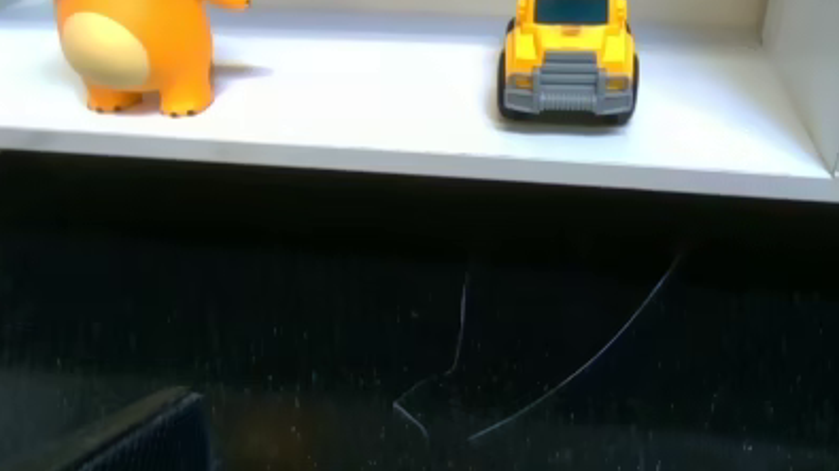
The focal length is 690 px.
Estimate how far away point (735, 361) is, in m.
0.322
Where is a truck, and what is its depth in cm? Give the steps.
Location: (570, 35)
Edges: (508, 26), (631, 31)
Apparent size = √((631 - 508)² + (31 - 26)²) = 123 px
Real size ≈ 5.3 cm
Depth = focal length × real size / apparent size = 690 × 5.3 / 123 = 29.7 cm
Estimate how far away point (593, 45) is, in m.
0.289
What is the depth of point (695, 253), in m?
0.392
